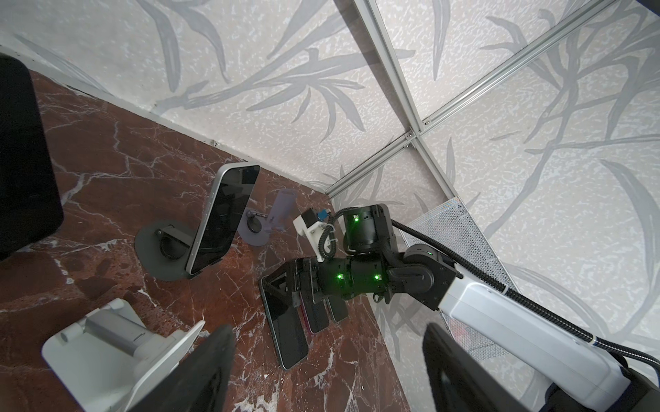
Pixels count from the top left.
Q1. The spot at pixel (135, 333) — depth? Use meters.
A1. 0.209 m

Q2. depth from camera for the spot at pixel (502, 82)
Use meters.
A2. 0.694 m

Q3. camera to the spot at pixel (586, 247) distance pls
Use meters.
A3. 0.548 m

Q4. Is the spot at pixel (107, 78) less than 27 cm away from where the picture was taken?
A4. no

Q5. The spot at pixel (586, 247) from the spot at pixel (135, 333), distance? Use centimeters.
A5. 85.6 cm

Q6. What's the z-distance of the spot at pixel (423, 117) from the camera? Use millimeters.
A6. 762 mm

